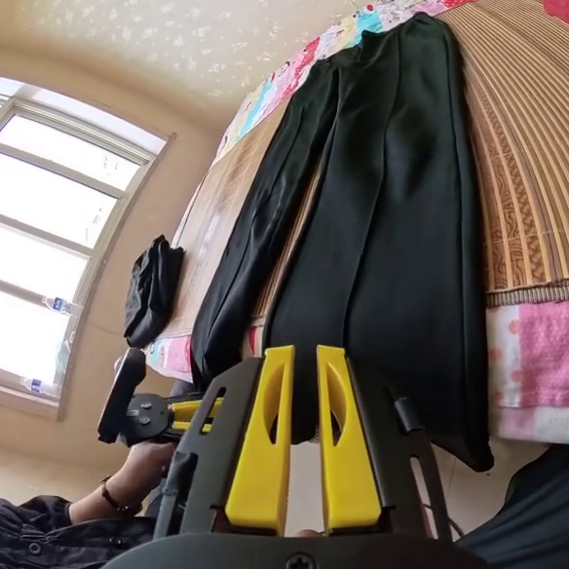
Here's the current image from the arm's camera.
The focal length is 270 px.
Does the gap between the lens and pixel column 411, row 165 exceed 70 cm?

no

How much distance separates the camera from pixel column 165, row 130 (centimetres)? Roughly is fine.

192 cm

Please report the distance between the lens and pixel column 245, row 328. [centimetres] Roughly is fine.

41 cm

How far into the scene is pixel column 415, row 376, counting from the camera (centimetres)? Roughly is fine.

19 cm

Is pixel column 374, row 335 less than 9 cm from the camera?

no

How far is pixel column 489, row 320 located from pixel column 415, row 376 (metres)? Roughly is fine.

0.07 m

